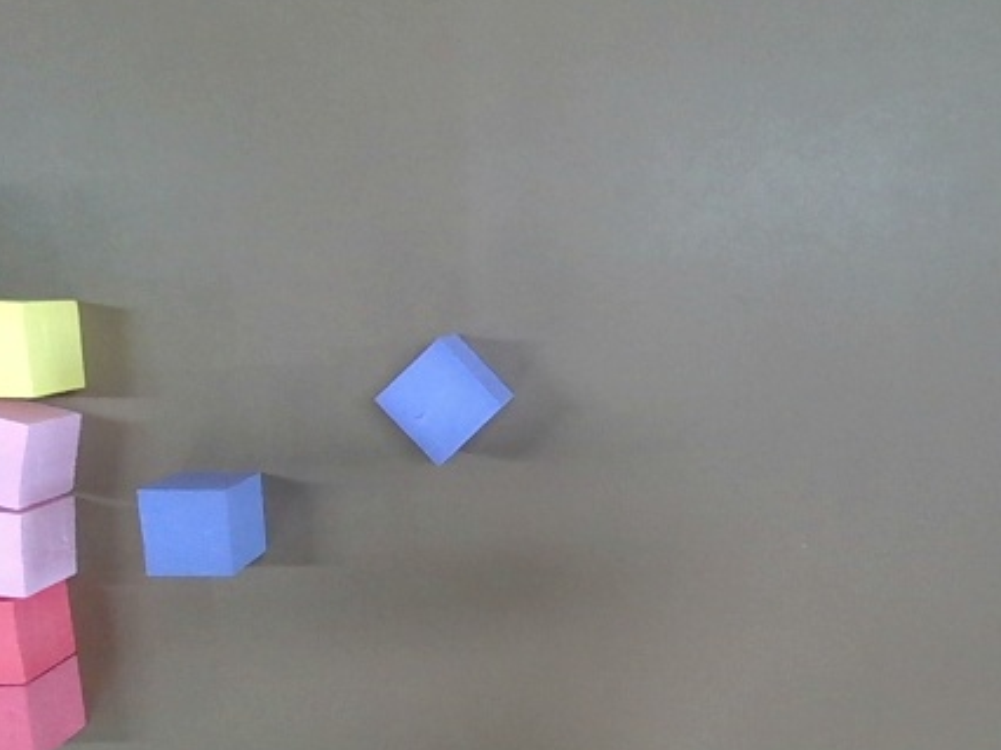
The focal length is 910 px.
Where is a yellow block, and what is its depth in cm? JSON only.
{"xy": [1, 349], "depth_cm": 58.5}
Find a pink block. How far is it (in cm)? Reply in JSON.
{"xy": [5, 454], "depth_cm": 60.0}
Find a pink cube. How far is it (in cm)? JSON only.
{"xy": [15, 725], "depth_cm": 63.7}
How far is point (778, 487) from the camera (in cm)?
66.0
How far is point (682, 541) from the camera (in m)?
0.668
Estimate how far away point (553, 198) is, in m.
0.623
